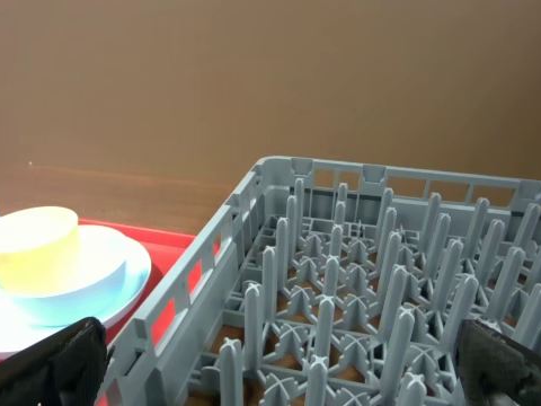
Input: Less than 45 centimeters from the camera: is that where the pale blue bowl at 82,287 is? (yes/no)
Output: yes
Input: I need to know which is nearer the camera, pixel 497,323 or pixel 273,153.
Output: pixel 497,323
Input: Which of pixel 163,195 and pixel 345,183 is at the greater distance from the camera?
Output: pixel 163,195
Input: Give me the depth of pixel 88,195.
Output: 61.1 centimeters
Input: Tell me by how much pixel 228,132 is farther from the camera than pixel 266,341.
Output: 31.2 centimeters
